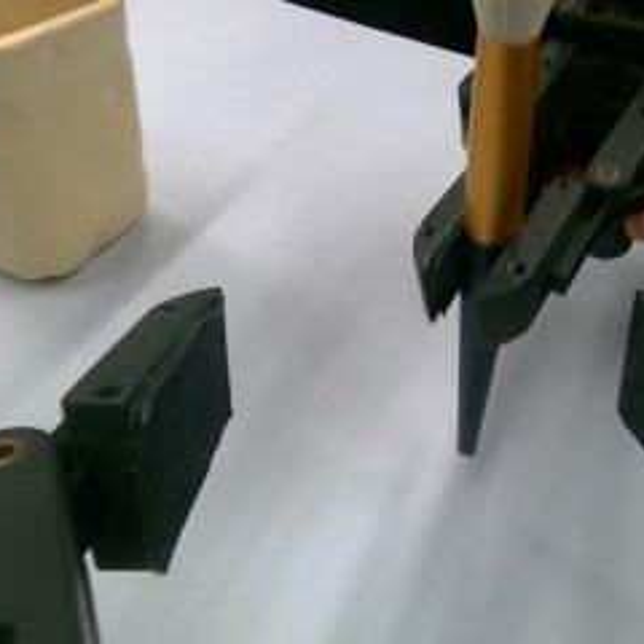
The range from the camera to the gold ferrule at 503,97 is 4.4 in.
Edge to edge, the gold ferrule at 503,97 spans 0.5 in.
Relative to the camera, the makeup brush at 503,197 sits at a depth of 5.0 in.
